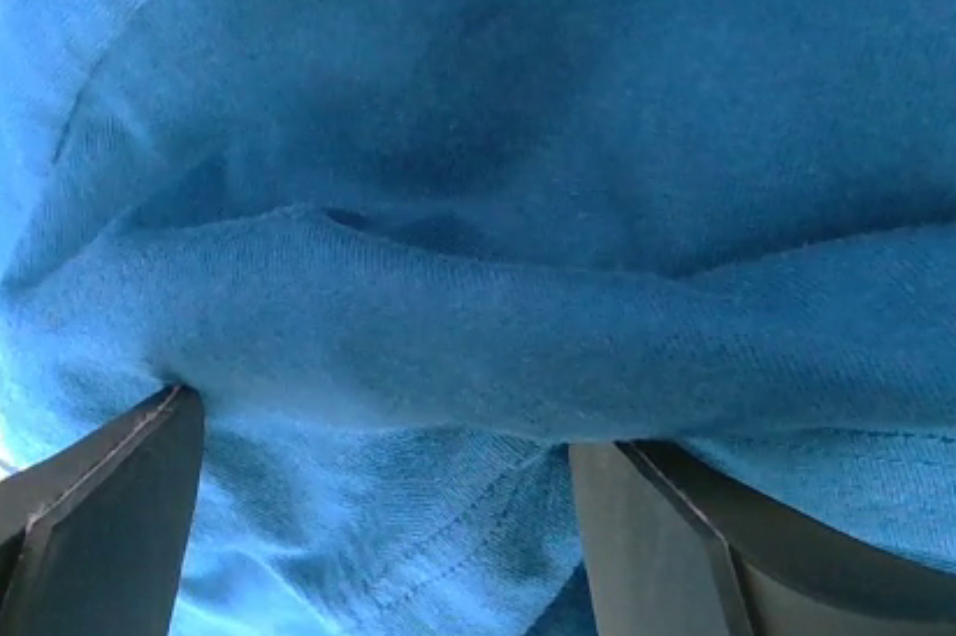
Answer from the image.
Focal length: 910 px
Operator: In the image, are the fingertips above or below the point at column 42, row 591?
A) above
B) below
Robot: A) above
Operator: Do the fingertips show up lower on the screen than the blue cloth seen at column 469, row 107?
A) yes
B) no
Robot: A) yes
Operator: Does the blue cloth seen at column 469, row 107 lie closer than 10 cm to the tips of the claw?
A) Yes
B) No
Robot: A) Yes
